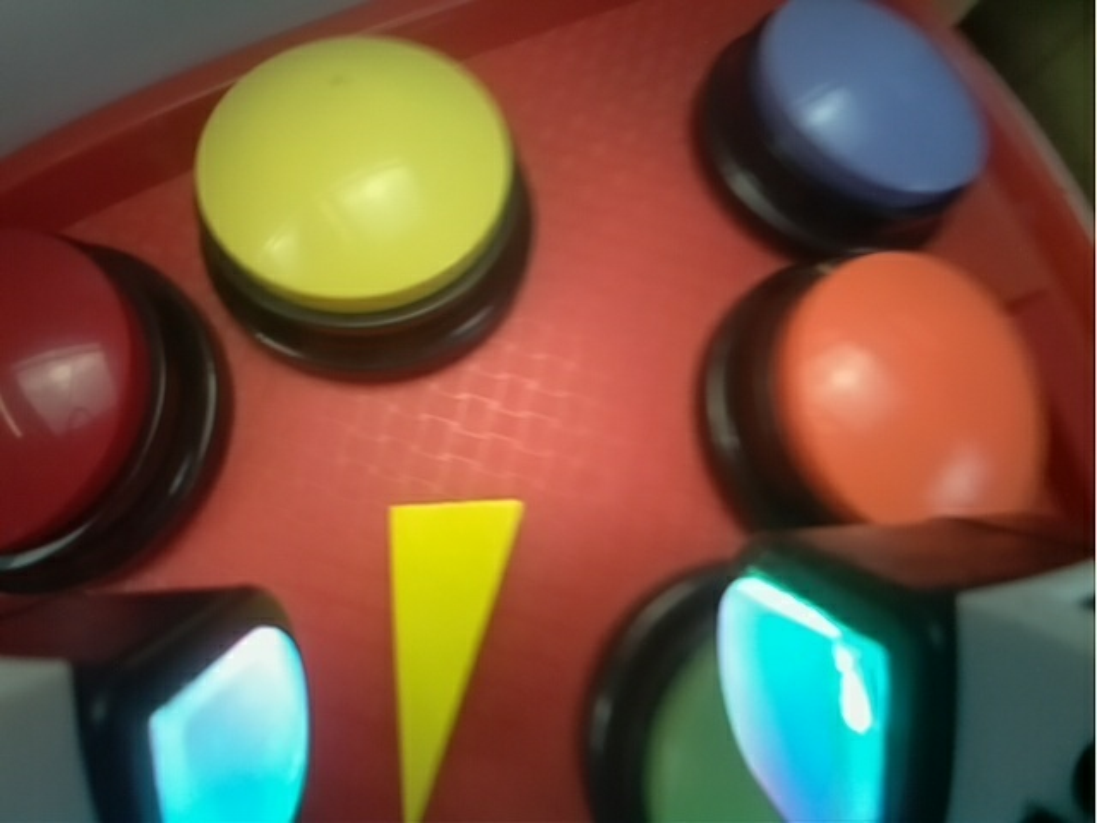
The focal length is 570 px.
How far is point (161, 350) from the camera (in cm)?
12.1
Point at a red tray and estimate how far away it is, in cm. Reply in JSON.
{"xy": [566, 419], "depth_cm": 14.9}
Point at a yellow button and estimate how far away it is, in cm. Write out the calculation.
Location: (355, 162)
Opposite edges: (196, 175), (511, 175)
Size in the image = 511 - 196 = 315 px
Real size ~ 6.9 cm
Distance from the camera = focal length * real size / size in the image = 570 * 6.9 / 315 = 12.5 cm
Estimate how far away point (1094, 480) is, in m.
0.154
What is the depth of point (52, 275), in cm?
11.3
